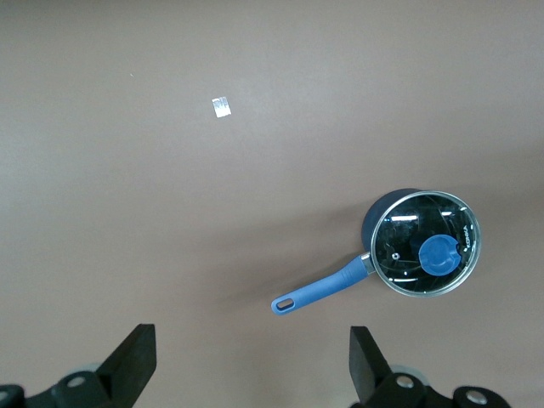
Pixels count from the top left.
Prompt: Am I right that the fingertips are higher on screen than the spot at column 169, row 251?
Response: no

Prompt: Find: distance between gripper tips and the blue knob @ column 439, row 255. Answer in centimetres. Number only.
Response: 38.4

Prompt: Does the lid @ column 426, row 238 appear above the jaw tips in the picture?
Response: yes

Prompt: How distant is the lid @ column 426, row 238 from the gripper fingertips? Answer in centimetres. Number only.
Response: 40.3

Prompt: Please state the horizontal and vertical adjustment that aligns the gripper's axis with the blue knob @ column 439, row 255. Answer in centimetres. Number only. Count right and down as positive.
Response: (24.1, 3.1)

